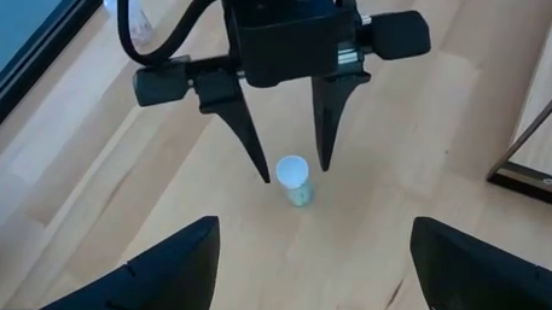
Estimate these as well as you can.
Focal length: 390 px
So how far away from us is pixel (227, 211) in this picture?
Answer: Somewhere near 14.9 inches.
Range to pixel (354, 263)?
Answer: About 13.3 inches from the camera.
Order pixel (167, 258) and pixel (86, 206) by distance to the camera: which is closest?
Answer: It looks like pixel (167, 258) is nearer.
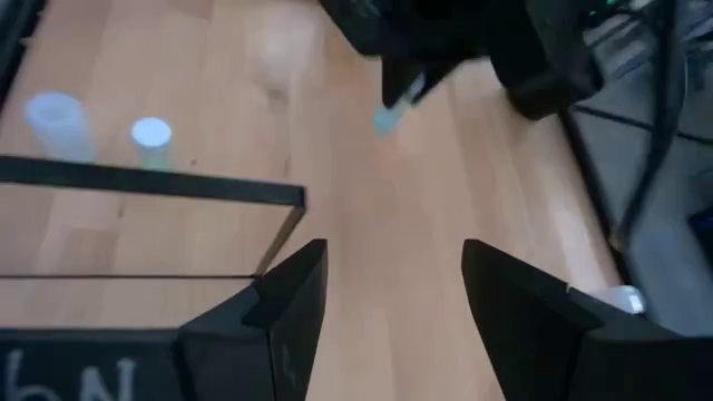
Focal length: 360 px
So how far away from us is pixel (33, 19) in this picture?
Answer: Somewhere near 13.3 inches.
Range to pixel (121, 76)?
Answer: About 13.6 inches from the camera.
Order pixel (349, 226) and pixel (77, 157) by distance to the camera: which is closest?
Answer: It looks like pixel (77, 157) is nearer.
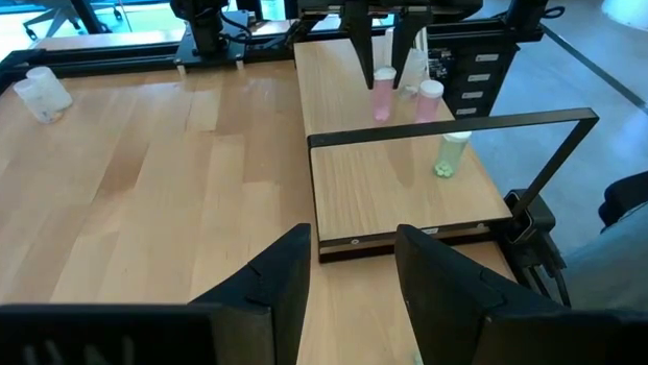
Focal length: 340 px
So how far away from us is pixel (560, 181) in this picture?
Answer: Somewhere near 60.2 inches.
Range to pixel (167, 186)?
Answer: About 17.4 inches from the camera.
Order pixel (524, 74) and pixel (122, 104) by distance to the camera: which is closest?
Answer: It looks like pixel (122, 104) is nearer.
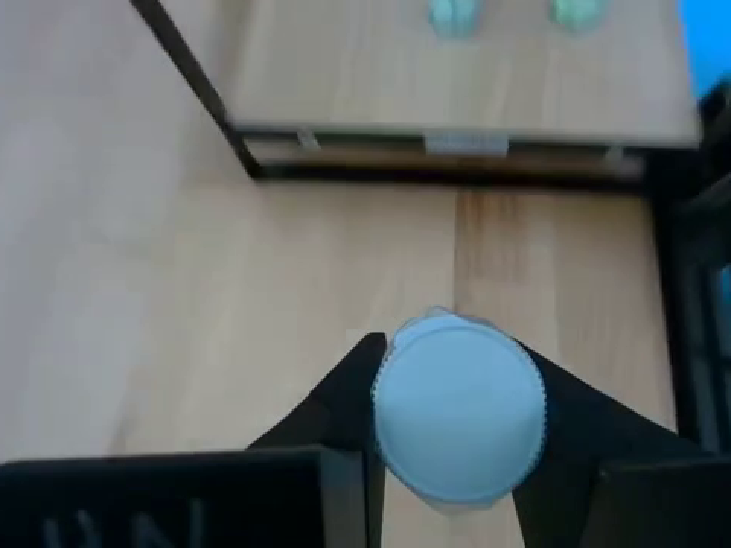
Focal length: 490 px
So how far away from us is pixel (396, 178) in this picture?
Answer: Somewhere near 9.7 inches.
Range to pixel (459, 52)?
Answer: About 8.6 inches from the camera.
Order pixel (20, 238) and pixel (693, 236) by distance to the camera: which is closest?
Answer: It looks like pixel (693, 236) is nearer.
